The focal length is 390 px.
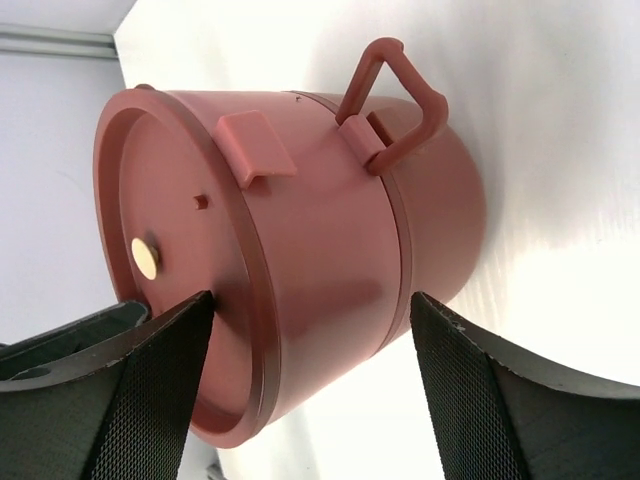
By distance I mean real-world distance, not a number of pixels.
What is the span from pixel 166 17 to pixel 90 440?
48.3cm

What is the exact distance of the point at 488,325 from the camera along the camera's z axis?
0.239 m

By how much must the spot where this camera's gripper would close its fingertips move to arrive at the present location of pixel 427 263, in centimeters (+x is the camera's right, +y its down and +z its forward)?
(5.0, -1.1, 2.0)

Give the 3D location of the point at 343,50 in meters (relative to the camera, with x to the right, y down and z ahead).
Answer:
(0.016, -0.134, 0.270)

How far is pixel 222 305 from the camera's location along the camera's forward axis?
0.144 m

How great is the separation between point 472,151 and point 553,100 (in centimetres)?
4.6

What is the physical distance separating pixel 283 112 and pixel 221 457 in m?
0.636

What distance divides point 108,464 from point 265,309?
0.054m

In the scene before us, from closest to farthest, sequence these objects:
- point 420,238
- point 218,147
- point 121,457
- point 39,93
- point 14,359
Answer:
point 121,457 → point 218,147 → point 420,238 → point 14,359 → point 39,93

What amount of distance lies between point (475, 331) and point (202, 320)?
86 mm

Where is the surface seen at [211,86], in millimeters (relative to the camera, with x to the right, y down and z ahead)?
(-111, -161, 399)

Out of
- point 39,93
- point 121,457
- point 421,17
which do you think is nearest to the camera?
point 121,457

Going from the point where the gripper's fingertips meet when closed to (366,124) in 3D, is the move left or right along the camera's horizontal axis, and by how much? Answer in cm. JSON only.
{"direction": "right", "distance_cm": 2.2}

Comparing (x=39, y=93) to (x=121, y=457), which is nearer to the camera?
(x=121, y=457)

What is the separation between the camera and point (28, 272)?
535 millimetres

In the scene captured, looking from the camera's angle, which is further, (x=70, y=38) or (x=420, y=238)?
(x=70, y=38)

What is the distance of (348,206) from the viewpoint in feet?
0.455

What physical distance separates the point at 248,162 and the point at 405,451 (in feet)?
0.964

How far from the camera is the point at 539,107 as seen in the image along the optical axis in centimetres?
19.2

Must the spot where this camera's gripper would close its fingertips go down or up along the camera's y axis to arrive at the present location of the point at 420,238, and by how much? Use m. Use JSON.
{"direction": "up", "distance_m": 0.022}

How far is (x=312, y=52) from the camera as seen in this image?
11.45 inches

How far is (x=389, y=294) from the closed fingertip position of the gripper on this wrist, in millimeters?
31

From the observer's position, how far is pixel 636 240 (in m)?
0.177

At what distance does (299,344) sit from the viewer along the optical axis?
0.412ft

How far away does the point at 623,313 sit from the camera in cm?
18.6

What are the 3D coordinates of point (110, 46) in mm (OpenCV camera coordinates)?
(-323, -303, 597)

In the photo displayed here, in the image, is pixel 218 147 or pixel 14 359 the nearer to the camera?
pixel 218 147
